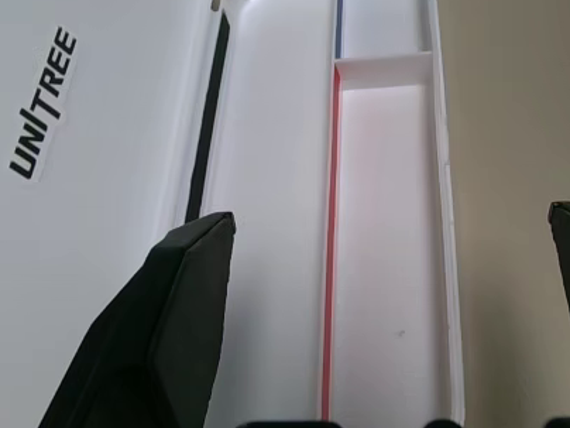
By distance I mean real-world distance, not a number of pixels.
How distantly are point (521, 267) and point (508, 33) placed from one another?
101mm

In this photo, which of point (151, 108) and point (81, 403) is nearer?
point (81, 403)

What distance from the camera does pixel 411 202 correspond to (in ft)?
0.605

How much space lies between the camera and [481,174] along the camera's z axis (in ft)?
0.612

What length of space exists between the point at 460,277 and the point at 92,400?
12.6 cm

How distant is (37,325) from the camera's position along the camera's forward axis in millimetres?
152

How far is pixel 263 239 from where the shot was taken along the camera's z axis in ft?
0.618

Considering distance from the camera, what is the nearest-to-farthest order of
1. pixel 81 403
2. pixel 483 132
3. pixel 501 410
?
pixel 81 403 → pixel 501 410 → pixel 483 132

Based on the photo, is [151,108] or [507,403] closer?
[507,403]

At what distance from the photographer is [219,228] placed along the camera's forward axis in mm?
121

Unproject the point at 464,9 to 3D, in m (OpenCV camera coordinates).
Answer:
(0.075, -0.086, 0.224)

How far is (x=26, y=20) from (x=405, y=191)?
0.425ft

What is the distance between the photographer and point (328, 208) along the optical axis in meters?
0.182

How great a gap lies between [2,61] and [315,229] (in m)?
0.104

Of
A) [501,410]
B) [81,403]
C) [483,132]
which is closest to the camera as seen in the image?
[81,403]

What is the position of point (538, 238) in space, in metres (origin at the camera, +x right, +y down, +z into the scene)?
(0.082, 0.008, 0.172)

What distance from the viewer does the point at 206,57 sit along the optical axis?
217mm

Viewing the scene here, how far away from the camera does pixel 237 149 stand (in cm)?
20.7

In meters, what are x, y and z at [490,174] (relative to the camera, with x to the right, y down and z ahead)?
(0.071, -0.014, 0.186)

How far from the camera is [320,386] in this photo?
6.28 inches

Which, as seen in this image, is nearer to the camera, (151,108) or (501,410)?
(501,410)

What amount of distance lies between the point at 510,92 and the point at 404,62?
0.041 metres

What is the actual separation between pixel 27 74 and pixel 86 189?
0.038 m
